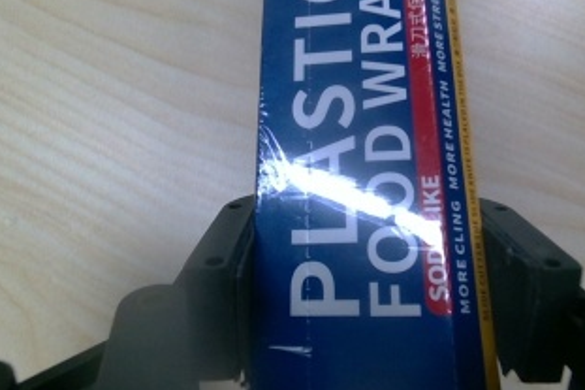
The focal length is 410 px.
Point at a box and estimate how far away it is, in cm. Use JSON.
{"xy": [373, 353], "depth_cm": 6.4}
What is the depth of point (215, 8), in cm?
15.9
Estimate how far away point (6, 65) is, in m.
0.149
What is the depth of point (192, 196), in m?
0.139
